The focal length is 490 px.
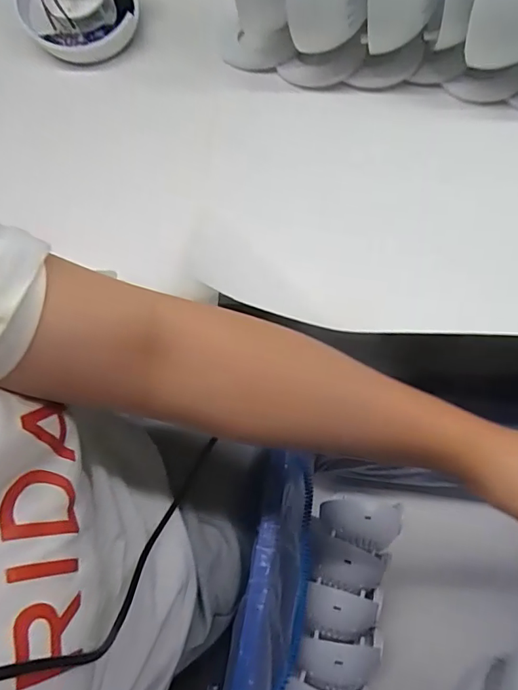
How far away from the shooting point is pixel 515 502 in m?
0.286

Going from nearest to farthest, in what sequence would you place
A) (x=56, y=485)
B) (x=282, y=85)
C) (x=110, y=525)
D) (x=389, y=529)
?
(x=56, y=485) → (x=110, y=525) → (x=282, y=85) → (x=389, y=529)

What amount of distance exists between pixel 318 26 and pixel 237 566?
1.617 feet

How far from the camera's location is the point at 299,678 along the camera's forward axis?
1.753 feet

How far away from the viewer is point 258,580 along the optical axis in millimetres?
433

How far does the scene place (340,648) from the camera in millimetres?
543

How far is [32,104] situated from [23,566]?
450 millimetres

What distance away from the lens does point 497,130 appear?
16.97 inches

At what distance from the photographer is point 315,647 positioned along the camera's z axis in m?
0.551

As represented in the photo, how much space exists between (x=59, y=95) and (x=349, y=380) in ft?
1.357

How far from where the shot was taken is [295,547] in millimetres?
476

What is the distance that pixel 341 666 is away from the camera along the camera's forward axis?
537mm

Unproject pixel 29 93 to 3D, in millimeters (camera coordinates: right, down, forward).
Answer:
(-216, -240, 522)

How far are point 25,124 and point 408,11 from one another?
1.233 ft

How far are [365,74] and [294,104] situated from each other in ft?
0.230

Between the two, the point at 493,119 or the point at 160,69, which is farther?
the point at 160,69

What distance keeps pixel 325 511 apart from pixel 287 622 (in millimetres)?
186

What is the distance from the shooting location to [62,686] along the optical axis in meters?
0.234

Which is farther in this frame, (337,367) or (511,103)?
(511,103)

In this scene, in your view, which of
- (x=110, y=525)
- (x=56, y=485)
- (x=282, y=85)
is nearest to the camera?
(x=56, y=485)

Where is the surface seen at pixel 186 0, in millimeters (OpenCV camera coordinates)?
(-65, -339, 523)

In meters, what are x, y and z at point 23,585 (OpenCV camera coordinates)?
(-0.107, 0.115, 0.239)
